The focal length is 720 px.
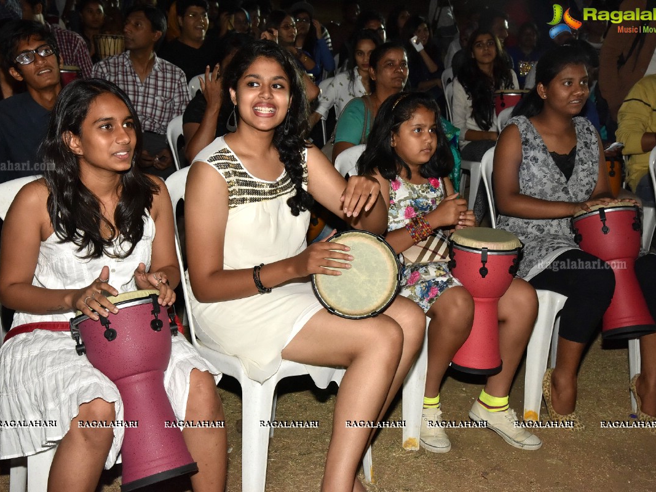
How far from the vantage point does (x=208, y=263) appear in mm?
2361

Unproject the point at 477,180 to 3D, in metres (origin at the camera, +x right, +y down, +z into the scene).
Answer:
(0.98, -0.43, 4.70)

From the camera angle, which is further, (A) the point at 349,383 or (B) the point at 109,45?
(B) the point at 109,45

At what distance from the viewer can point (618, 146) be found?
4018 millimetres

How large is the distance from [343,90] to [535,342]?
2941mm

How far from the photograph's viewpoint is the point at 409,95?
306 cm

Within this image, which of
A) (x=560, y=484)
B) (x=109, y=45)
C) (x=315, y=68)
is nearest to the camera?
(x=560, y=484)

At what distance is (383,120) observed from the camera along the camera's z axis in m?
3.07

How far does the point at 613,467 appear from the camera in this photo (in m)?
2.76

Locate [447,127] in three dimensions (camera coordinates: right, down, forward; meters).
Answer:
(0.68, -0.68, 4.11)

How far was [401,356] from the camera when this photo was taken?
240 centimetres

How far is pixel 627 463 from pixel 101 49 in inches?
189

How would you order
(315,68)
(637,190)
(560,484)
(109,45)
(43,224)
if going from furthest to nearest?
(315,68)
(109,45)
(637,190)
(560,484)
(43,224)

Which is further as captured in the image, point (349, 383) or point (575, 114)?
point (575, 114)

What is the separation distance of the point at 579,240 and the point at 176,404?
1858 millimetres

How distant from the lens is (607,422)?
3.09m

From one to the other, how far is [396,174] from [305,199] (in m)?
0.59

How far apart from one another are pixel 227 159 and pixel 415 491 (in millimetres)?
1359

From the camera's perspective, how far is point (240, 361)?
238 cm

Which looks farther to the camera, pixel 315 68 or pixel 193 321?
pixel 315 68

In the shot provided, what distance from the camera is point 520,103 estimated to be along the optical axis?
3538 millimetres

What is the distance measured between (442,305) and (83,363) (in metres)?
1.34

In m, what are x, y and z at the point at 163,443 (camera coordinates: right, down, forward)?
(-0.44, 0.53, 1.94)
